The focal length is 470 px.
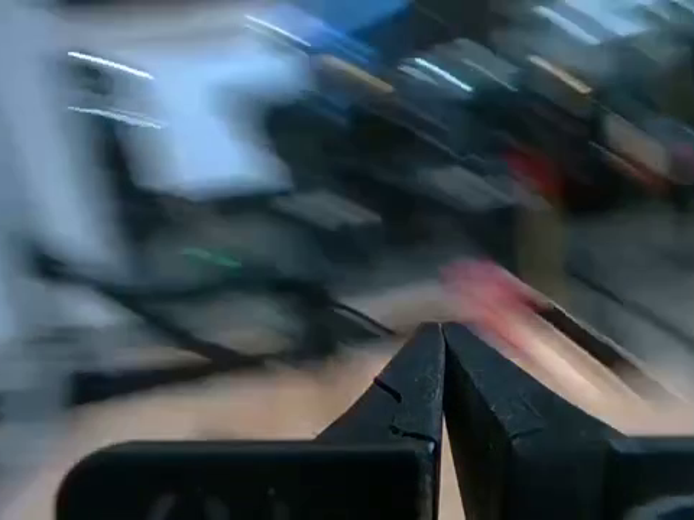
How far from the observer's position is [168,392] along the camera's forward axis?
0.705m

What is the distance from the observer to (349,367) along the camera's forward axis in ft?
2.249

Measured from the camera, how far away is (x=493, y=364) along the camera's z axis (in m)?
0.078

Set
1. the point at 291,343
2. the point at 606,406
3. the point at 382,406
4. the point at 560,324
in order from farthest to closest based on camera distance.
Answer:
the point at 291,343
the point at 560,324
the point at 606,406
the point at 382,406

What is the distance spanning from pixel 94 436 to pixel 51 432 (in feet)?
0.238

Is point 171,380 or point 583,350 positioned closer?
point 583,350

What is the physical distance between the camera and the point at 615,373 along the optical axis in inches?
21.61

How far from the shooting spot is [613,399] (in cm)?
50.0

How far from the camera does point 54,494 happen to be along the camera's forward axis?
0.528 meters

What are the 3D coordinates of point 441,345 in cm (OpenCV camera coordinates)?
(1.8, 1.6, 8.8)

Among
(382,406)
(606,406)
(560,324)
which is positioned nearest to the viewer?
(382,406)

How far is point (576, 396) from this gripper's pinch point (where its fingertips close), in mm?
500

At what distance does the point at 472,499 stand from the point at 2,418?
0.832 metres

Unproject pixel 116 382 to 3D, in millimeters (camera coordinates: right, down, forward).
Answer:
(-351, 188, 759)

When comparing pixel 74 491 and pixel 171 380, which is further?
pixel 171 380

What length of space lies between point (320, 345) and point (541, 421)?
2.312 ft

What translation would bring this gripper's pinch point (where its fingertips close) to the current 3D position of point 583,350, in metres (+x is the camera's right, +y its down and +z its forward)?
(0.304, 0.107, 0.505)

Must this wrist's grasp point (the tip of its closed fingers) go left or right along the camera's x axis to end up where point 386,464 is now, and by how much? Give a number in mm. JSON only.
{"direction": "left", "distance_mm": 20}

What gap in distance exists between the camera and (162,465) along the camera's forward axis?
36 millimetres

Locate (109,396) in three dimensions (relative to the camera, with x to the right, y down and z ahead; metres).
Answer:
(-0.346, 0.201, 0.726)

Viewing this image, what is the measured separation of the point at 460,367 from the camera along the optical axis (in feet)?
0.262

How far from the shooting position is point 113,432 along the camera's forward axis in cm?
63.0

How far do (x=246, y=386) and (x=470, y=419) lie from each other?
647 millimetres

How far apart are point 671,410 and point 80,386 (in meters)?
0.820

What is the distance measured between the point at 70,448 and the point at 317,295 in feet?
1.206

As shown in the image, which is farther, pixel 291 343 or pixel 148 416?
pixel 291 343

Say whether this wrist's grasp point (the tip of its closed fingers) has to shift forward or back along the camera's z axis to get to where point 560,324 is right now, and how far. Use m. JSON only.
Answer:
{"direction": "forward", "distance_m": 0.573}
